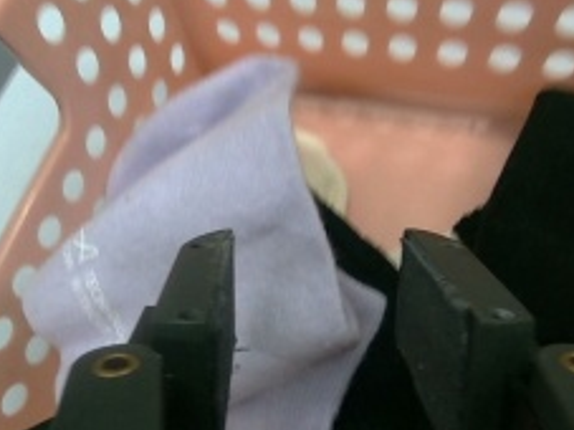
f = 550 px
Q: At which pixel can you see the lilac cloth, and how far away, in cm?
A: (246, 211), 10.8 cm
